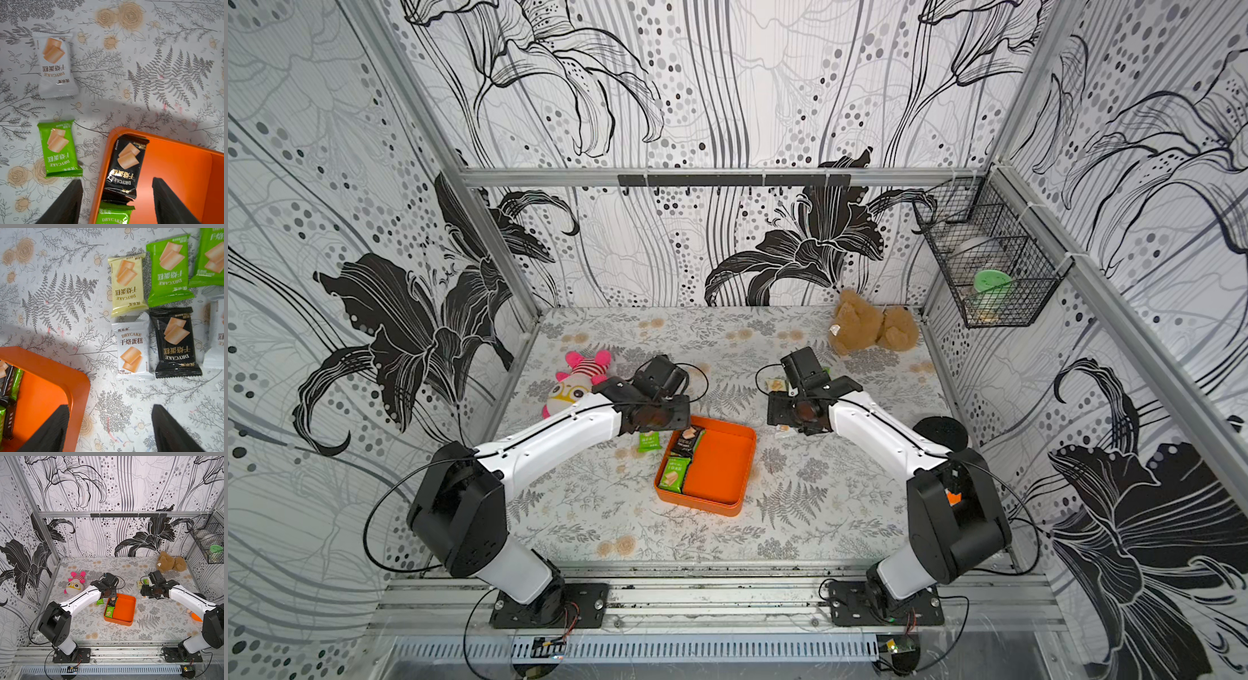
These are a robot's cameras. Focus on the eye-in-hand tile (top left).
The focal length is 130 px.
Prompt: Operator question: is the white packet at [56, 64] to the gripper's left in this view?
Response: yes

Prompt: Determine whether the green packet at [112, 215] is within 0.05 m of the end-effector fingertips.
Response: no

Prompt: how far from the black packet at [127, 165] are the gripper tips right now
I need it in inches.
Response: I'd put it at 3.0 in.

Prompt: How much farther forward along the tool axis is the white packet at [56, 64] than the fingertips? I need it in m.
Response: Looks like 0.127 m.

